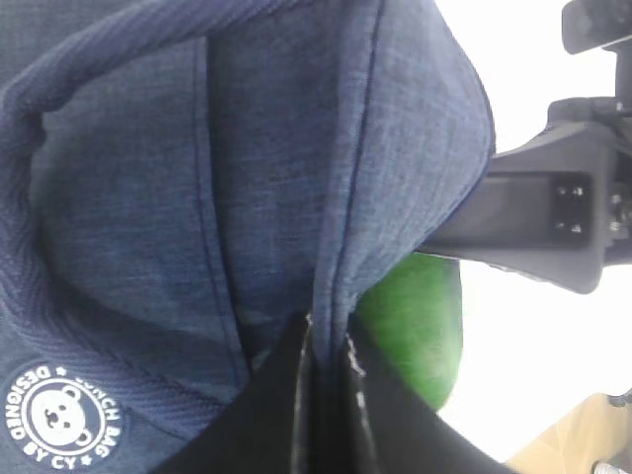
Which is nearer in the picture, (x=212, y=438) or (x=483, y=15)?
(x=212, y=438)

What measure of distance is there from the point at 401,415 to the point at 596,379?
558mm

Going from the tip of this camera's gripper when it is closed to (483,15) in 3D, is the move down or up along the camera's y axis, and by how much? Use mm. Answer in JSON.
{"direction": "up", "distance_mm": 222}

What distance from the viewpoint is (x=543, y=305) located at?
0.486 meters

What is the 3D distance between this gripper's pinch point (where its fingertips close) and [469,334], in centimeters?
35.4

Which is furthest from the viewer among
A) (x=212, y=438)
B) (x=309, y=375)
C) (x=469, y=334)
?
(x=469, y=334)

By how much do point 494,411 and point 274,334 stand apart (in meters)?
0.387

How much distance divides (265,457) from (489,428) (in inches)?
17.62

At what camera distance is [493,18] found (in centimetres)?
45.8

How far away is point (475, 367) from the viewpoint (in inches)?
17.38

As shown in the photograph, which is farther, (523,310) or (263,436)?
(523,310)

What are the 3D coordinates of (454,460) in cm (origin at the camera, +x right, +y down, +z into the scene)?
(1.8, 3.0, 6.2)

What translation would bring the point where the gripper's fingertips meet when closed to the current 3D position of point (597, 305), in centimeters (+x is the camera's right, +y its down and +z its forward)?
(30.4, 6.0, 41.2)

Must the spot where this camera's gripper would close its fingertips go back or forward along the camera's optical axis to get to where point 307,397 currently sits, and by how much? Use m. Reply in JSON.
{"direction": "back", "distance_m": 0.031}

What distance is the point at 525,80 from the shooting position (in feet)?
1.571

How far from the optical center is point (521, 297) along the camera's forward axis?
1.544 feet

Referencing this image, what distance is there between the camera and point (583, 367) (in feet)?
1.701

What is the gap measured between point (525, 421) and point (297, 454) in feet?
1.575

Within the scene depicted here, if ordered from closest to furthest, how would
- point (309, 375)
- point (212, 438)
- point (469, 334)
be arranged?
point (212, 438), point (309, 375), point (469, 334)

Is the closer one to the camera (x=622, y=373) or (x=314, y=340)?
(x=314, y=340)

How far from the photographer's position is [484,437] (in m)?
0.445

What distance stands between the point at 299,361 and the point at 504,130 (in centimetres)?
43.0

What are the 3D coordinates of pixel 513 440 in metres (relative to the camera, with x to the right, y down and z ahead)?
(0.187, 0.208, 0.463)

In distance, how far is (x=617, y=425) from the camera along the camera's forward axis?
4.703 feet

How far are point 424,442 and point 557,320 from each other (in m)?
0.493

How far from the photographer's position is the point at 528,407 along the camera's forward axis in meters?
0.474

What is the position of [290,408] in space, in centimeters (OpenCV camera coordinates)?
(-0.4, 2.9, 7.6)
